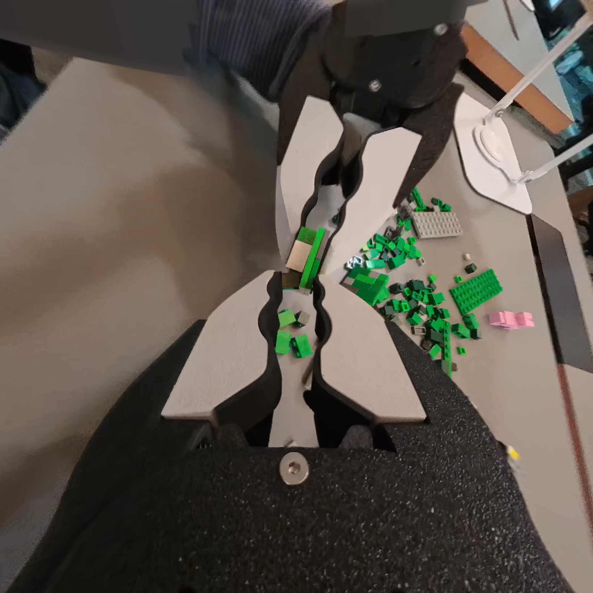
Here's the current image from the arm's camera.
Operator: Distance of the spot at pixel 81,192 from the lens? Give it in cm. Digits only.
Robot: 16.0
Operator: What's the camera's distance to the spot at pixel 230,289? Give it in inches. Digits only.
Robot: 7.2
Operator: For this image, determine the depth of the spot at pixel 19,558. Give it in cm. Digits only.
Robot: 10.9
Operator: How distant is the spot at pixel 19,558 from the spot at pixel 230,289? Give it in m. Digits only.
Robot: 0.159
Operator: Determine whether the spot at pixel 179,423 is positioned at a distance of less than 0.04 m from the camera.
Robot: no
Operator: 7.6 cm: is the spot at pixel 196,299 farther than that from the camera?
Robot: yes
